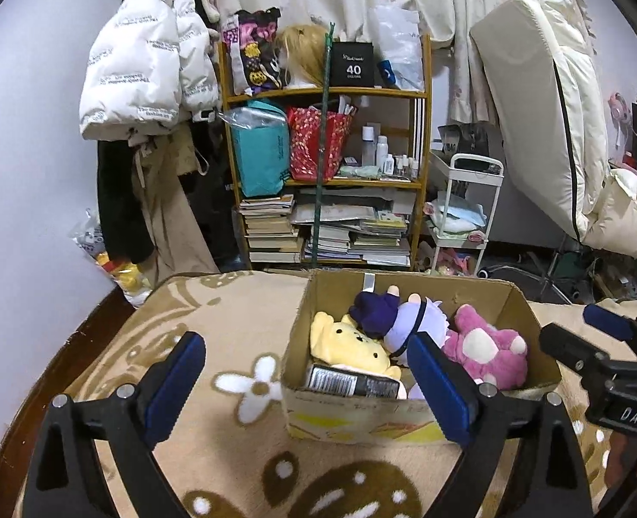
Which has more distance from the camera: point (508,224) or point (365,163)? Point (508,224).
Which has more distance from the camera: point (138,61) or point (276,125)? Point (276,125).
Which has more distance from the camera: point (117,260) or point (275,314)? Point (117,260).
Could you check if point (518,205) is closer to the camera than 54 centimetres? No.
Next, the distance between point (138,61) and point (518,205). ~164.0 centimetres
